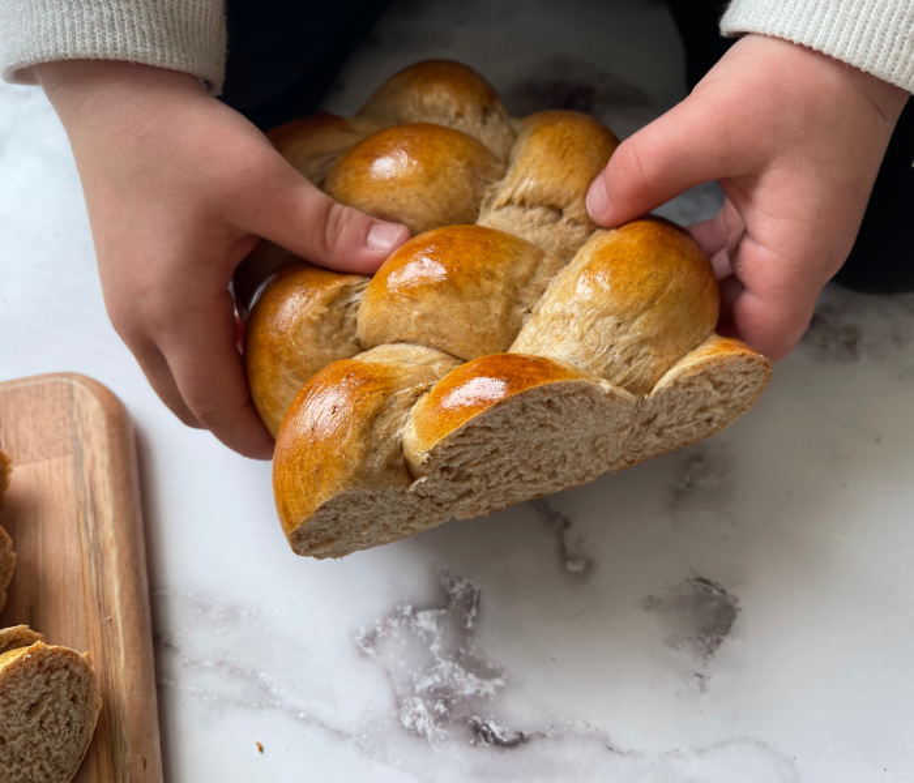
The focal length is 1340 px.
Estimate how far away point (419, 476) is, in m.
0.37
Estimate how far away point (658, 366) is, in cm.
38.1
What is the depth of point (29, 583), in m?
0.44
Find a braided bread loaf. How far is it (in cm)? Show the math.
Location: (474, 324)
Endpoints: (251, 375), (709, 265)
Apparent span = √((709 − 251)² + (375 − 265)²) = 471 px
Real span ≈ 13.5 cm
Depth = focal length × real span / apparent span = 1340 × 13.5 / 471 = 38.4 cm
